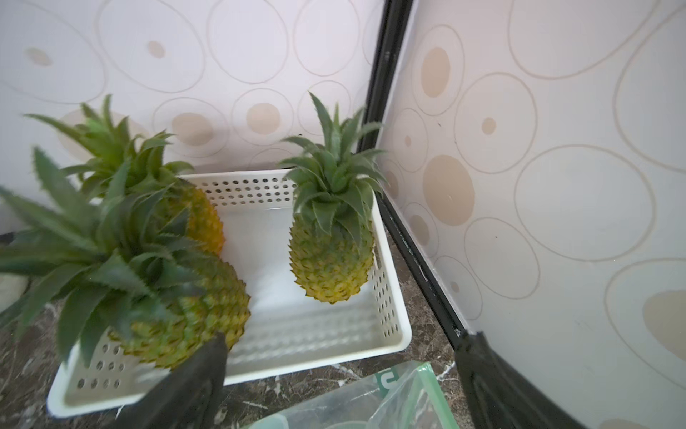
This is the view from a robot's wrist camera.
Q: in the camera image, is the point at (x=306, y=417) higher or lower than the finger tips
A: Lower
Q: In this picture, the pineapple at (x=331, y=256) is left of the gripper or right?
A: left
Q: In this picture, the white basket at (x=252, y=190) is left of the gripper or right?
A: left
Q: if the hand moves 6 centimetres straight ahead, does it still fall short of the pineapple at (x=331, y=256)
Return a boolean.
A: True
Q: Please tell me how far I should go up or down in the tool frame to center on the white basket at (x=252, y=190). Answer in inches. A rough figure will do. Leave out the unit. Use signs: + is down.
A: 2
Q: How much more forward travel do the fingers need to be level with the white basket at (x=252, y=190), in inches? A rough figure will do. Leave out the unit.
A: 12
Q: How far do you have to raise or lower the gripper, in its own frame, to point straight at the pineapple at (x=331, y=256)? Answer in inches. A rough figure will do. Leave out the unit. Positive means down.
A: 2
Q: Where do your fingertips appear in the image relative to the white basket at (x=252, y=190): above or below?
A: Below
